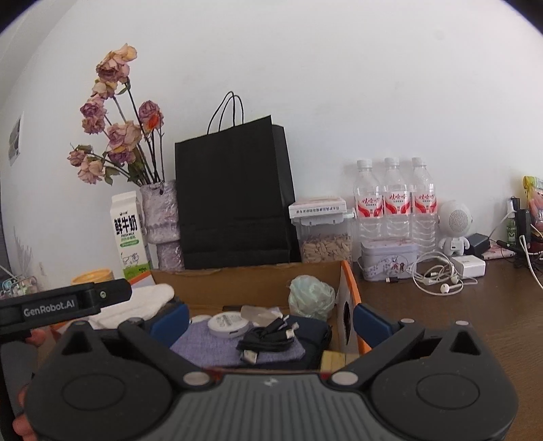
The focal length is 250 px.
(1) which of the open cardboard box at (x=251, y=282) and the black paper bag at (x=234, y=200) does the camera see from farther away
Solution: black paper bag
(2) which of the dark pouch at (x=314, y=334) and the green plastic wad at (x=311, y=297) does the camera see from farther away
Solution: green plastic wad
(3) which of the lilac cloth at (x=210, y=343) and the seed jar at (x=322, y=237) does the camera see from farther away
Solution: seed jar
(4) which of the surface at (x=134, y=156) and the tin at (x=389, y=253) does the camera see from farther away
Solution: surface at (x=134, y=156)
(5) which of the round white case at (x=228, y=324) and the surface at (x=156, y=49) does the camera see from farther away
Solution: surface at (x=156, y=49)
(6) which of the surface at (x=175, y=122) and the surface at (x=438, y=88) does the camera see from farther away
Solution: surface at (x=175, y=122)
